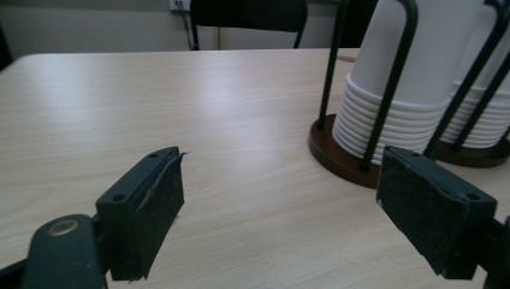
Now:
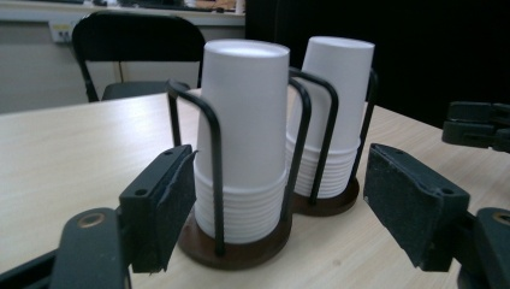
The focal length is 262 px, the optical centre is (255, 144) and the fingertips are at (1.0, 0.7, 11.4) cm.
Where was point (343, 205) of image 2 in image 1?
[492, 158]
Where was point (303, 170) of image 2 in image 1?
[457, 112]
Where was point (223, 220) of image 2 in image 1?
[378, 137]
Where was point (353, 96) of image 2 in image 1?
out of view
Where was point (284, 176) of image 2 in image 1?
[447, 103]
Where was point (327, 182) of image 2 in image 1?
[481, 129]
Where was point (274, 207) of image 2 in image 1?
[425, 136]
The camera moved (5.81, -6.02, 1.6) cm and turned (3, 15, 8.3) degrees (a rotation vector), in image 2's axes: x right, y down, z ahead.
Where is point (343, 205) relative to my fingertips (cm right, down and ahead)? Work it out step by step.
Match in image 1: (492, 158)
Lens distortion: small
Without the rotation = (492, 158) rotated by (-3, -15, -8.3) degrees = (390, 144)
Disparity in y = 144 - 205 = -61 px
Pixels from centre = 144 - 144 = 0 px
Depth = (focal length * move down - pixels from centre * move ahead) / disparity = (262 * (-6.02) - 0 * 1.6) / (-61) = (-1577.24 - 0) / (-61) = -1577.24 / (-61) = 25.9 cm
Right of the camera = (x - centre x) * depth / focal length = (343 - 255) * 25.9 / 262 = 8.7 cm
Down from the camera = (y - centre y) * depth / focal length = (205 - 144) * 25.9 / 262 = 6.0 cm
From the fingertips = (right, down, depth) - fingertips = (8.7, 6.0, 25.9) - (1.0, 0.7, 11.4) = (7.7, 5.3, 14.5) cm
Between the fingers? no
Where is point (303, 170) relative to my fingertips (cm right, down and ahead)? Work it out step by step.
Match in image 1: (457, 112)
Lens distortion: small
Without the rotation = (457, 112) rotated by (-3, -15, -8.3) degrees = (359, 109)
Disparity in y = 109 - 170 = -61 px
Pixels from centre = 109 - 144 = -35 px
Depth = (focal length * move down - pixels from centre * move ahead) / disparity = (262 * (-6.02) - (-35) * 1.6) / (-61) = (-1577.24 - (-56)) / (-61) = -1521.24 / (-61) = 24.9 cm
Right of the camera = (x - centre x) * depth / focal length = (303 - 255) * 24.9 / 262 = 4.6 cm
Down from the camera = (y - centre y) * depth / focal length = (170 - 144) * 24.9 / 262 = 2.5 cm
From the fingertips = (right, down, depth) - fingertips = (4.6, 2.5, 24.9) - (1.0, 0.7, 11.4) = (3.6, 1.8, 13.5) cm
Between the fingers? no
